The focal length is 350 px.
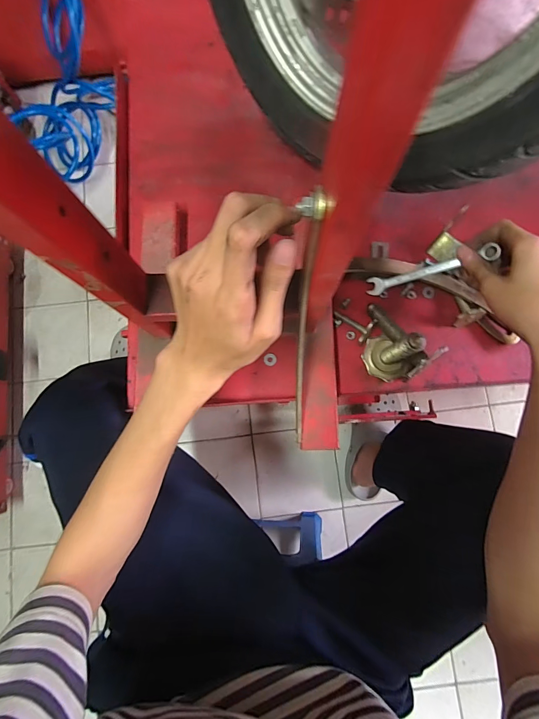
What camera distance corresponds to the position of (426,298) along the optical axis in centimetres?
41.9

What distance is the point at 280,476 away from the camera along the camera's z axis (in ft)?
2.821

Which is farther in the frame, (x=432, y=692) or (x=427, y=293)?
(x=432, y=692)

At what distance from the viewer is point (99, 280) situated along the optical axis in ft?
0.751

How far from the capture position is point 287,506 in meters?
0.852

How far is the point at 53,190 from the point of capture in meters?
0.176

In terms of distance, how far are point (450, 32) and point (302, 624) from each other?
1.767 feet

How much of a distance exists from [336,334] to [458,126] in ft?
0.732

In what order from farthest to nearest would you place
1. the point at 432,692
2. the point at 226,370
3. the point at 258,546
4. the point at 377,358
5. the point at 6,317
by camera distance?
the point at 6,317, the point at 432,692, the point at 258,546, the point at 377,358, the point at 226,370

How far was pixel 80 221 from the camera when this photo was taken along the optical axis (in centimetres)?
20.2

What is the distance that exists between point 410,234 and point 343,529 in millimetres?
702

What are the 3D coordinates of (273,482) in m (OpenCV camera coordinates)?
(0.011, 0.305, 0.861)

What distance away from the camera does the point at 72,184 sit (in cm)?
96.9

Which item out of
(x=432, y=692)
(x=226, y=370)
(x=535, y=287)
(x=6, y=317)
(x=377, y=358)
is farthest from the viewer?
(x=6, y=317)

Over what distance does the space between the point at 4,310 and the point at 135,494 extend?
0.821 m

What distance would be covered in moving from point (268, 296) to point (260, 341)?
0.031m

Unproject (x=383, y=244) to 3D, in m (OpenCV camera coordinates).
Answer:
(0.142, -0.143, 0.432)

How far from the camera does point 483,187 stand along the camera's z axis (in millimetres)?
463

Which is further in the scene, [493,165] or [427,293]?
[427,293]

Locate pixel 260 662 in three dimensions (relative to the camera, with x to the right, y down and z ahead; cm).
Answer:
(-1.1, 35.0, 40.2)

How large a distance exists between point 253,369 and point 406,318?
7.70 inches

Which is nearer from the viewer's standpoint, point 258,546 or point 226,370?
point 226,370

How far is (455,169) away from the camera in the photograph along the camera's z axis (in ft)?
1.067
